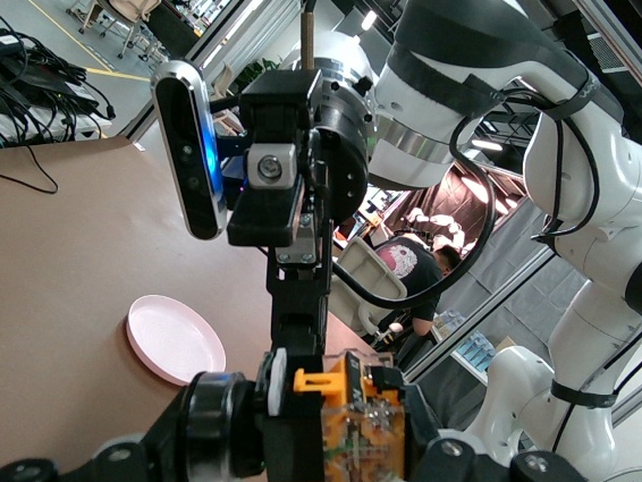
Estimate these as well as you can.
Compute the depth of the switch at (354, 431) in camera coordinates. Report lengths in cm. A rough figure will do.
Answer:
12
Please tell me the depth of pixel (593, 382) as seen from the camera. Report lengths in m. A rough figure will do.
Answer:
0.62
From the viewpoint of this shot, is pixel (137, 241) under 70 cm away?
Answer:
No
